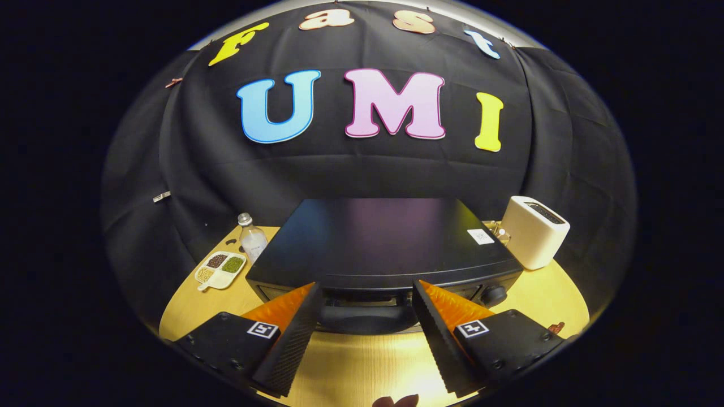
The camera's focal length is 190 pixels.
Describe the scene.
A gripper with two dark jaws and orange inserts faces a large black appliance on a light wooden table. A bottle and a small divided tray sit to the left, and a white boxy appliance sits to the right. Behind them, a black curtain carries colorful letters spelling "Fast UMI".

dist the bottle at (252, 237) to the black oven at (384, 243)? Answer in a sentence.
It's about 26.2cm.

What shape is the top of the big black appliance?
Roughly rectangular

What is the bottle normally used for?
Holding liquid

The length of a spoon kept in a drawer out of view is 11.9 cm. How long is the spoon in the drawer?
11.9 cm

